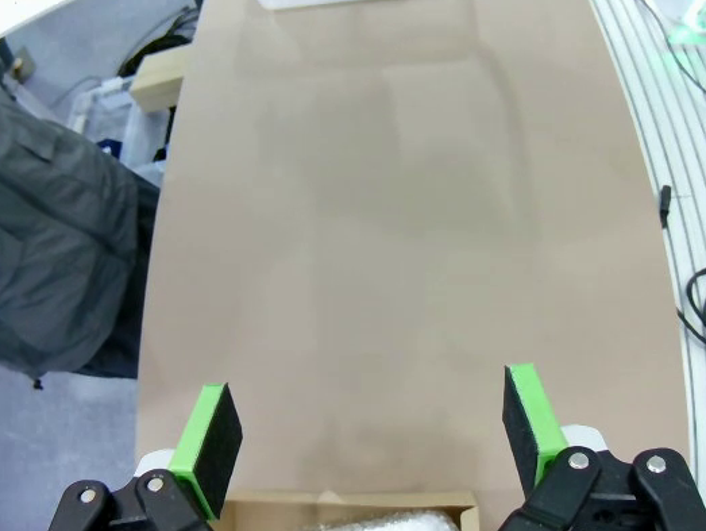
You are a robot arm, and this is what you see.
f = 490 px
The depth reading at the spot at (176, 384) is 516 mm.
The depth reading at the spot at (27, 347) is 595 mm.
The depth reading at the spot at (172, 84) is 1594 mm.
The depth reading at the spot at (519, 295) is 479 mm.
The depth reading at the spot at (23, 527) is 1460 mm.
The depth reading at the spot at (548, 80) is 548 mm.
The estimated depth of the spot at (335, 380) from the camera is 487 mm.
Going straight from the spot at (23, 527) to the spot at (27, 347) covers 1547 mm.
